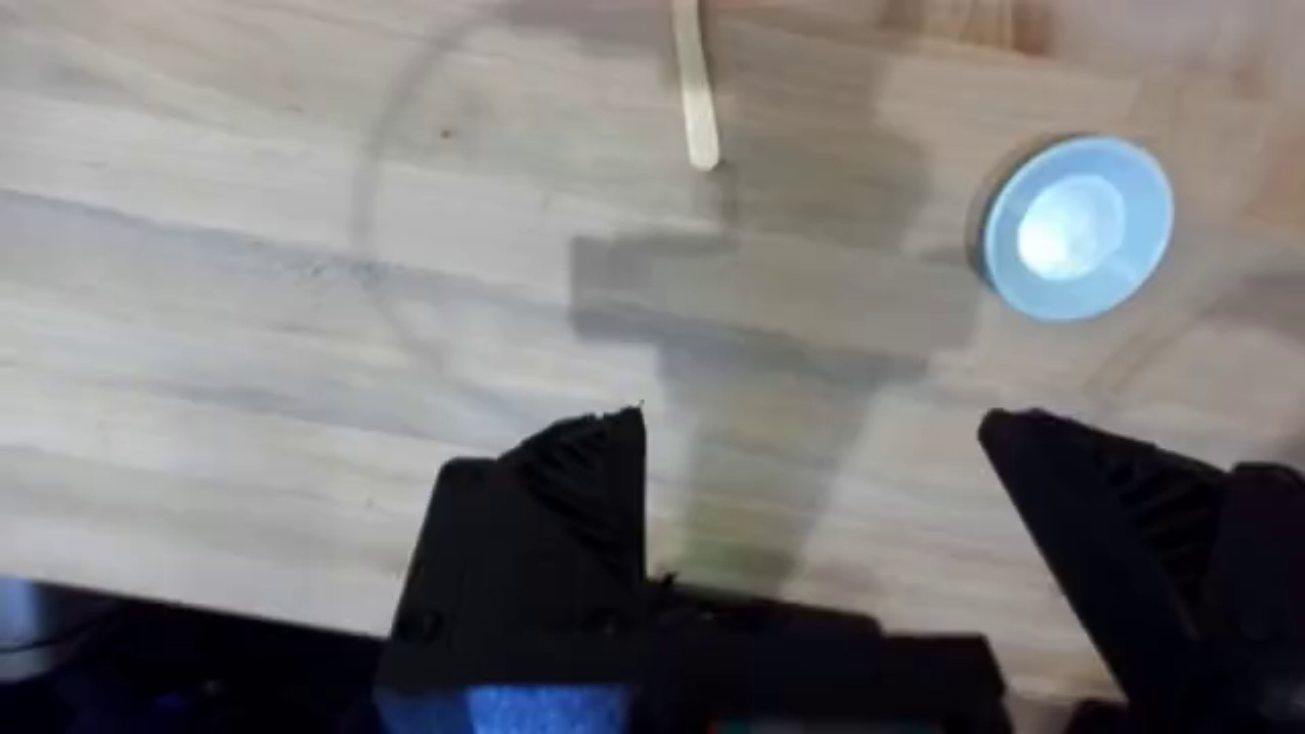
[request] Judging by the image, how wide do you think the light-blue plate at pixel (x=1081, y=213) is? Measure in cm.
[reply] 8.0 centimetres
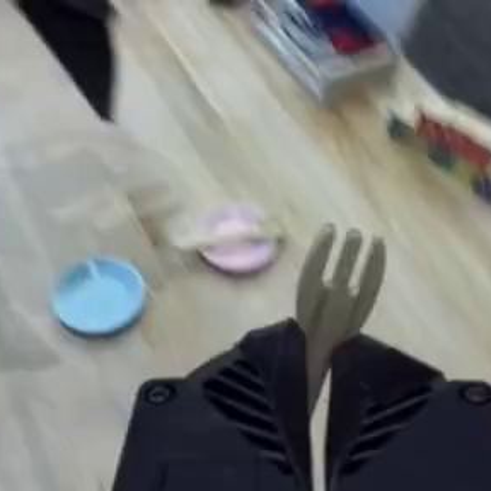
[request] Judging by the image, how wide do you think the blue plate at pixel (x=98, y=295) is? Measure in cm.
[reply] 7.8 centimetres
